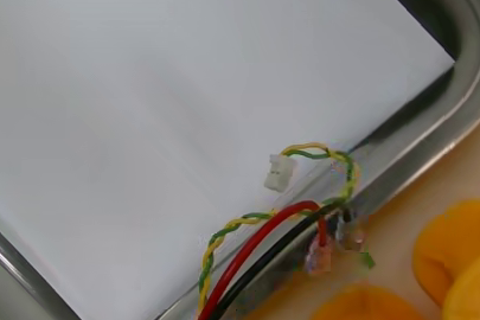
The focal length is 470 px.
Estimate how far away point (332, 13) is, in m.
0.189
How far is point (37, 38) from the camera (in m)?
0.221
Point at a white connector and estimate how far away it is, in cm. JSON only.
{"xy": [281, 171], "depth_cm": 21.3}
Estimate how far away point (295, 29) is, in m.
0.195
